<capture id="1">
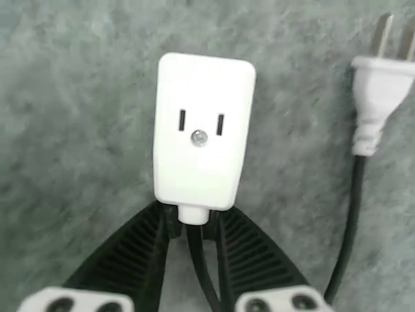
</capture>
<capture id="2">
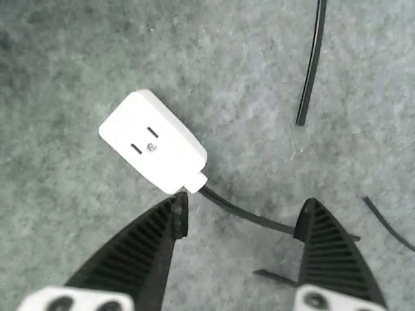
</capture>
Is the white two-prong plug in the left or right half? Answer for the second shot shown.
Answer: left
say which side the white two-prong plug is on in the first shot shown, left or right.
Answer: right
